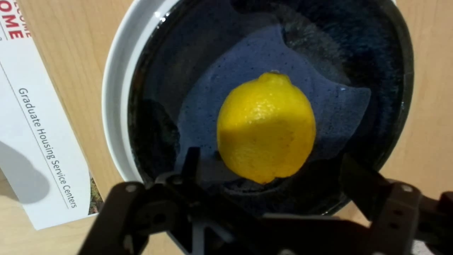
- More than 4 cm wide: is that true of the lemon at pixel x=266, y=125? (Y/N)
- Y.
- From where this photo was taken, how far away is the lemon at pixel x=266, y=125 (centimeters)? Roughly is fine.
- 17 cm.
